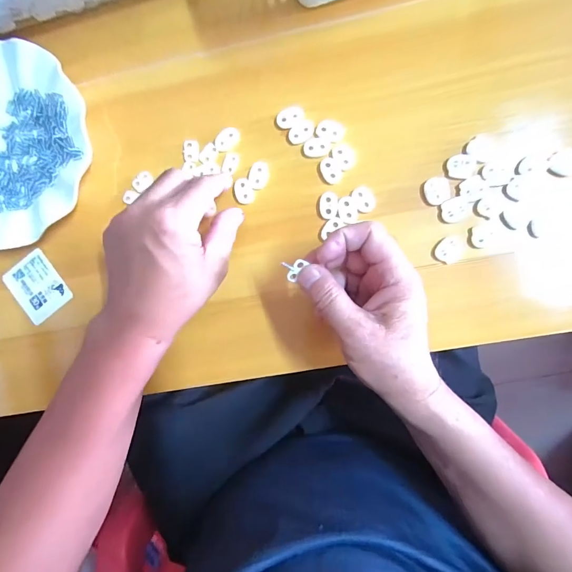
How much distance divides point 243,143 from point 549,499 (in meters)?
0.363

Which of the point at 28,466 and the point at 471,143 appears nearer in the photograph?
the point at 28,466

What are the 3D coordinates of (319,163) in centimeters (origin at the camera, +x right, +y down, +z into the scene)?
(3.0, -10.8, 32.1)

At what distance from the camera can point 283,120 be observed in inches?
12.69

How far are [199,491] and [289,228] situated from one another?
27.4 cm

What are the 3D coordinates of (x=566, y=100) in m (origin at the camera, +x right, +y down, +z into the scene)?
(0.231, -0.152, 0.299)

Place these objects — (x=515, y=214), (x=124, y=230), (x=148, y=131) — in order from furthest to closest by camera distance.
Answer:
1. (x=148, y=131)
2. (x=515, y=214)
3. (x=124, y=230)

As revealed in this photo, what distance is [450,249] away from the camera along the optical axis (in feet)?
1.013

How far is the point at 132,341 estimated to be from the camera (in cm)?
25.1

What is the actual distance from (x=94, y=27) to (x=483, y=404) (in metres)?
0.550

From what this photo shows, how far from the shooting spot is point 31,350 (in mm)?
352

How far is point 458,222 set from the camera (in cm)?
30.9

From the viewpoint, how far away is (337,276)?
283 millimetres

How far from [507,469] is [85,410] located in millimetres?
299

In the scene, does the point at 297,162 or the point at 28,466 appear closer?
the point at 28,466

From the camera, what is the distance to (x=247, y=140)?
1.070 feet

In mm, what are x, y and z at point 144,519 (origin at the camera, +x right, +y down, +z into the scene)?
(-150, 246, 383)

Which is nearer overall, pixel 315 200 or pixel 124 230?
pixel 124 230

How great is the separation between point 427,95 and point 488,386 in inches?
12.32

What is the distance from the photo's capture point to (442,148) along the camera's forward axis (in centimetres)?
31.1

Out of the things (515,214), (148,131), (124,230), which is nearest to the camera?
(124,230)

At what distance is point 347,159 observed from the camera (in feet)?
1.038

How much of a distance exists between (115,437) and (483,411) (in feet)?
1.225
